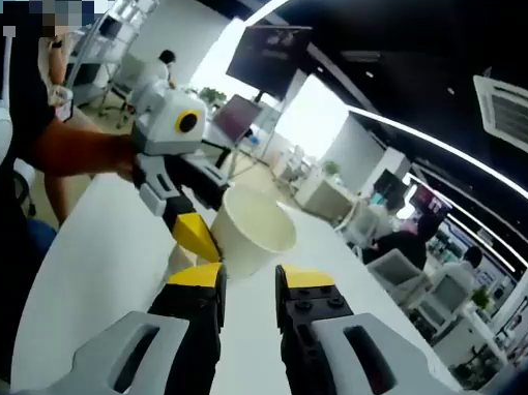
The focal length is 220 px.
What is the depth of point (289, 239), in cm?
18.5
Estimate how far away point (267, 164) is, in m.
5.750
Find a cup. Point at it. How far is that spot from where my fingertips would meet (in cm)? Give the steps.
Where the fingertips would meet: pixel (266, 255), depth ~ 12.8 cm
Cup: pixel (254, 231), depth ~ 20.9 cm
Forward = object depth - fingertip depth = 20.9 - 12.8 = 8.1 cm
Right of the fingertips ~ -0.5 cm
Down from the fingertips ~ 0.8 cm
Distance = sqrt(forward**2 + right**2 + down**2) = sqrt(8.1**2 + (-0.5)**2 + 0.8**2) = 8.2 cm
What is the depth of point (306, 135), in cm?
577.1
